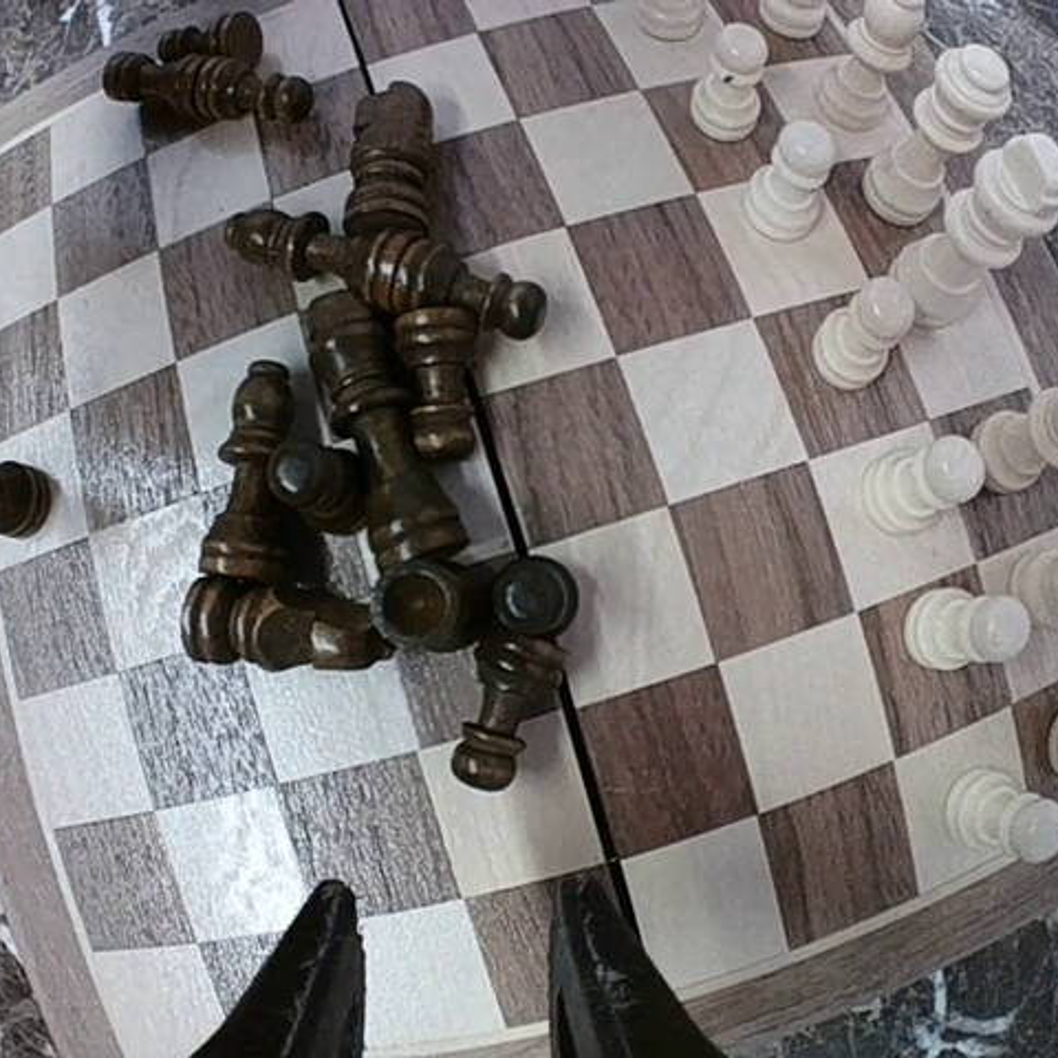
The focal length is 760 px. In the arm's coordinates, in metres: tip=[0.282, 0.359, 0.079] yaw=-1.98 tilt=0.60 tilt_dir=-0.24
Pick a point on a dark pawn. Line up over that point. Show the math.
Dark pawn: at (5, 494)
Spot straight below the gripper: (481, 839)
Offset right in the image ≈ -0.101 m
Offset up in the image ≈ 0.066 m
Image right, in the arm's axes = (cos(yaw), sin(yaw)) = (cos(-1.98), sin(-1.98)) = (-0.398, -0.917)
Image up, in the arm's axes = (-sin(yaw), cos(yaw)) = (0.917, -0.398)
Move = offset right · image right + offset up · image up = -0.101 · (-0.398, -0.917) + 0.066 · (0.917, -0.398) = (0.101, 0.066) m
Target = tip + move = (0.282, 0.359) + (0.101, 0.066) = (0.383, 0.425) m
Distance to move = √(0.101² + 0.066²) = 0.121 m
Lined up before moving (within 0.02 m)? 0.121 ≥ 0.02, so no
